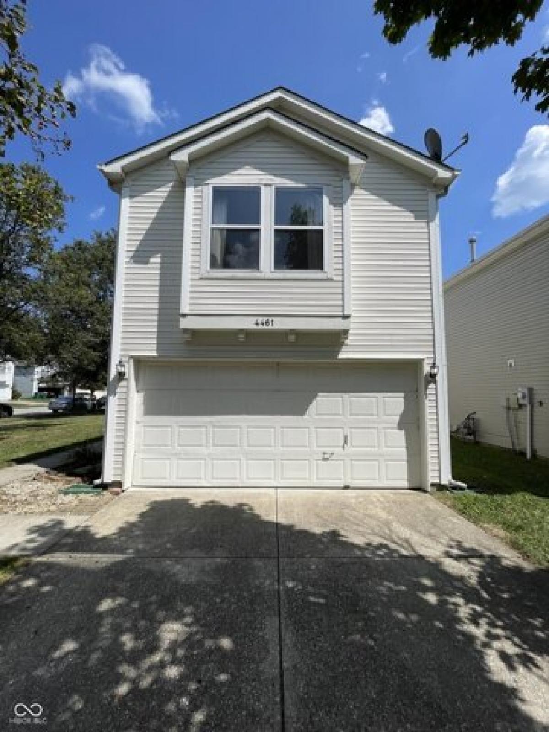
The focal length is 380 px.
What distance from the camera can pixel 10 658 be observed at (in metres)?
2.72

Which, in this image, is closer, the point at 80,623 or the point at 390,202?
the point at 80,623

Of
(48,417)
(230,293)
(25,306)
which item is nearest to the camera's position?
(230,293)

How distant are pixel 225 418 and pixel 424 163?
19.8 ft

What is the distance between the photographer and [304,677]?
2572mm

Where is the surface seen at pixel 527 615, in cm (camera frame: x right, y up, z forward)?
(219, -215, 332)

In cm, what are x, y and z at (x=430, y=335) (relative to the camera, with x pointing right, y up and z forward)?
(290, 57, 711)

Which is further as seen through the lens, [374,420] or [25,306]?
[25,306]

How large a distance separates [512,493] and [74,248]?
1238 inches

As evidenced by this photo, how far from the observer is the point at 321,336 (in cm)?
695

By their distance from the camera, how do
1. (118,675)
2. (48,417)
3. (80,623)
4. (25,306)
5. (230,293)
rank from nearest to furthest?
(118,675)
(80,623)
(230,293)
(25,306)
(48,417)

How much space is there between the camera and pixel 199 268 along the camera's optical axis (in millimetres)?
6812

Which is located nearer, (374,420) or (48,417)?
(374,420)

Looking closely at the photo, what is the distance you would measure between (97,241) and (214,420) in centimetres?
2797

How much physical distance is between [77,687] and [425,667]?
2.32m

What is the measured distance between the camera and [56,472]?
307 inches

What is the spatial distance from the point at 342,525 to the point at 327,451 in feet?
6.09

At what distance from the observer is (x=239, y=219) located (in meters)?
6.99

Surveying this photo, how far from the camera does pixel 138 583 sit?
12.1ft

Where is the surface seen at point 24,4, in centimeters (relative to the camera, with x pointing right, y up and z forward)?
(-214, 310, 329)

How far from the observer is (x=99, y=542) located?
4656 millimetres

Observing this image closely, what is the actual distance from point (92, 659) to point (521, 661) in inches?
120

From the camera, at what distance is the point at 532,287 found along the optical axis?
10406 millimetres
